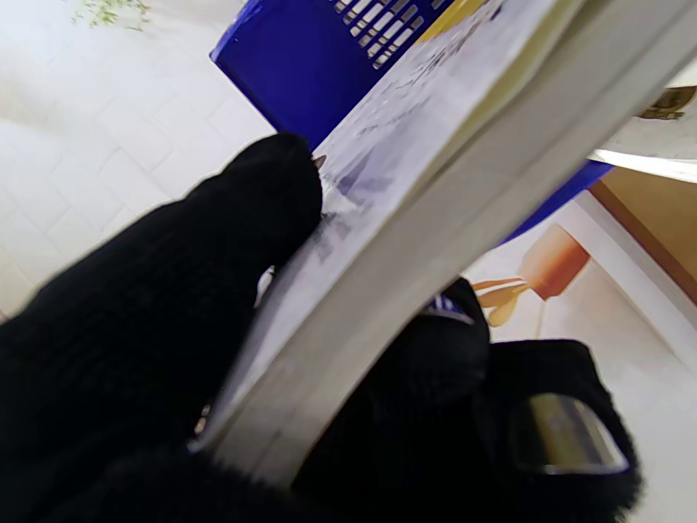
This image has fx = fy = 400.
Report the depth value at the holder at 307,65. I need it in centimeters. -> 24.4
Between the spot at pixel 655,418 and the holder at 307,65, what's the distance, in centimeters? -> 60.8
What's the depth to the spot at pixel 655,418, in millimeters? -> 508
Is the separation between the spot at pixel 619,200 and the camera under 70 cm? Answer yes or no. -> Yes
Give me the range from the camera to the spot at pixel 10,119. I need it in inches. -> 23.0
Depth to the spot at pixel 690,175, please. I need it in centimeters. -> 16.3
